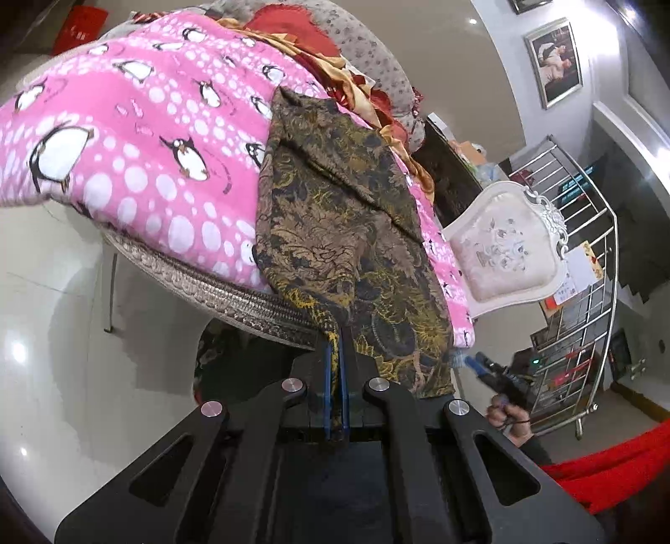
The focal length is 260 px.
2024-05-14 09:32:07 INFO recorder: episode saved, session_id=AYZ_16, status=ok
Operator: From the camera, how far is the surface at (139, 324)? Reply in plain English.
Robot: The estimated depth of the surface at (139, 324) from the camera is 0.496 meters.
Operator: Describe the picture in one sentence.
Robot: A black gripper reaches toward a dark patterned cloth on a piled-up sofa or bed covered with printed fabric, with a chair, a metal railing and a person's hand holding a device nearby.
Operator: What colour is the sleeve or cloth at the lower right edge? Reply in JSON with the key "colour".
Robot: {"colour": "red"}
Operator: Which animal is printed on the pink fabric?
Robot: Penguins
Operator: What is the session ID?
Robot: AYZ_16
